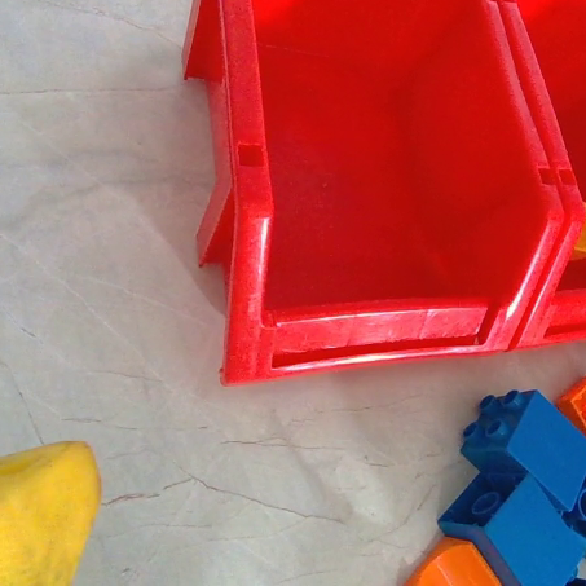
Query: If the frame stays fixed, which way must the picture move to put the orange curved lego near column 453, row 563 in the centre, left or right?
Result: left
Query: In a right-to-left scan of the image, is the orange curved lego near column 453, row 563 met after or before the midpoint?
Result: before
